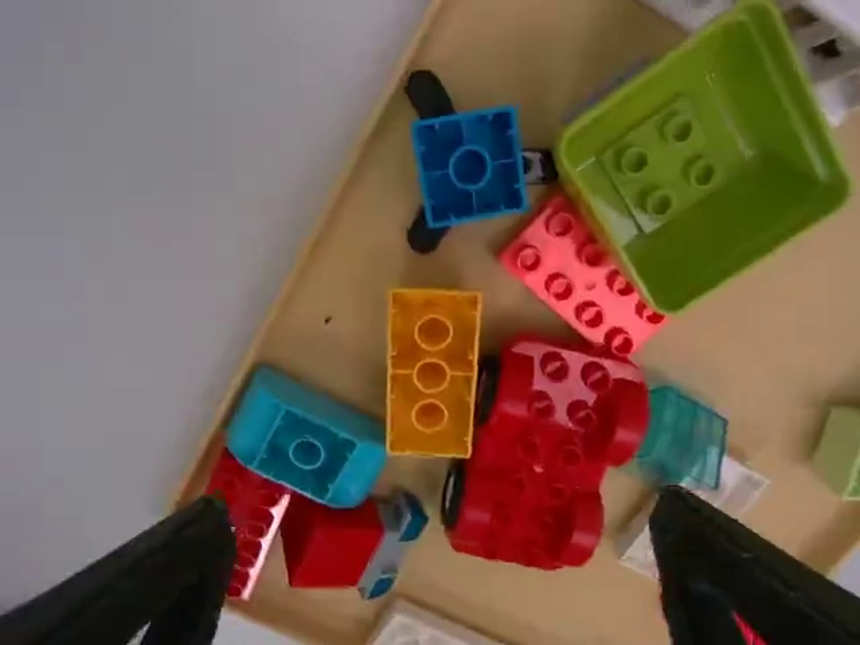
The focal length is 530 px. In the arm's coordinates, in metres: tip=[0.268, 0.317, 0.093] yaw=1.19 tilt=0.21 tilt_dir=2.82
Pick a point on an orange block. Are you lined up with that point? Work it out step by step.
Orange block: at (433, 372)
Spot straight below the gripper: (446, 354)
Offset right in the image ≈ -0.005 m
Offset up in the image ≈ -0.007 m
Image right, in the arm's axes = (cos(yaw), sin(yaw)) = (cos(1.19), sin(1.19)) = (0.372, 0.928)
Image up, in the arm's axes = (-sin(yaw), cos(yaw)) = (-0.928, 0.372)
Move = offset right × image right + offset up × image up = -0.005 × (0.372, 0.928) + (-0.007) × (-0.928, 0.372) = (0.005, -0.007) m
Goal = tip + move = (0.268, 0.317) + (0.005, -0.007) = (0.273, 0.310) m
Length of the move = √(0.005² + (-0.007)²) = 0.009 m
Lined up (within 0.02 m)? 0.009 < 0.02, so yes
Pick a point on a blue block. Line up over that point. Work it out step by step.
Blue block: at (470, 167)
Spot straight below the gripper: (446, 354)
Offset right in the image ≈ 0.009 m
Offset up in the image ≈ 0.065 m
Image right, in the arm's axes = (cos(yaw), sin(yaw)) = (cos(1.19), sin(1.19)) = (0.372, 0.928)
Image up, in the arm's axes = (-sin(yaw), cos(yaw)) = (-0.928, 0.372)
Move = offset right × image right + offset up × image up = 0.009 × (0.372, 0.928) + 0.065 × (-0.928, 0.372) = (-0.057, 0.033) m
Goal = tip + move = (0.268, 0.317) + (-0.057, 0.033) = (0.211, 0.350) m
Length of the move = √((-0.057)² + 0.033²) = 0.066 m
Lined up to begin with (within 0.02 m)? 0.066 ≥ 0.02, so no
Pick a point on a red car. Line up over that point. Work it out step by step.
Red car: at (538, 458)
Spot straight below the gripper: (446, 354)
Offset right in the image ≈ 0.035 m
Offset up in the image ≈ -0.043 m
Image right, in the arm's axes = (cos(yaw), sin(yaw)) = (cos(1.19), sin(1.19)) = (0.372, 0.928)
Image up, in the arm's axes = (-sin(yaw), cos(yaw)) = (-0.928, 0.372)
Move = offset right × image right + offset up × image up = 0.035 × (0.372, 0.928) + (-0.043) × (-0.928, 0.372) = (0.053, 0.016) m
Goal = tip + move = (0.268, 0.317) + (0.053, 0.016) = (0.321, 0.333) m
Length of the move = √(0.053² + 0.016²) = 0.055 m
Lined up to begin with (within 0.02 m)? 0.055 ≥ 0.02, so no
